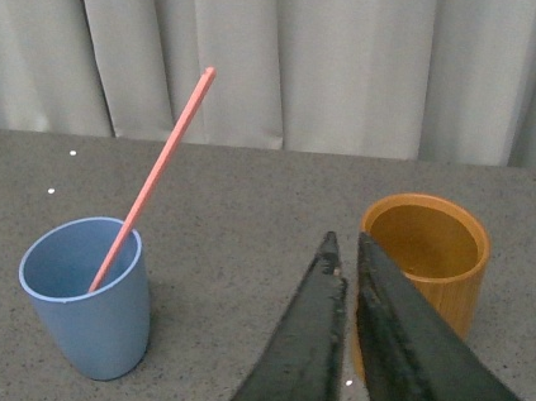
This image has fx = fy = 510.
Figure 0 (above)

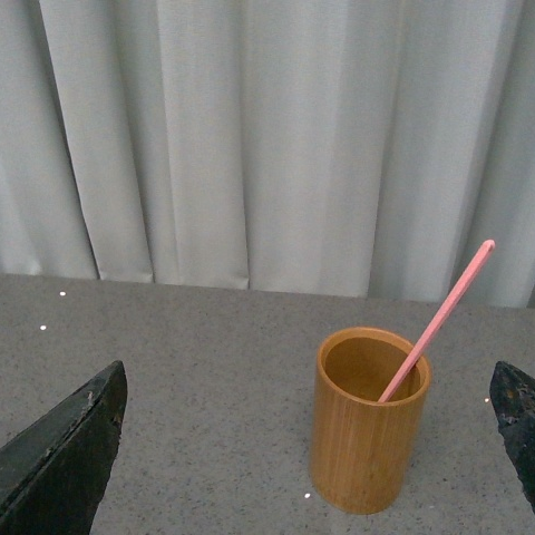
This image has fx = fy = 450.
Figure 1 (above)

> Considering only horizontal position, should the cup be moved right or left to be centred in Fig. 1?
left
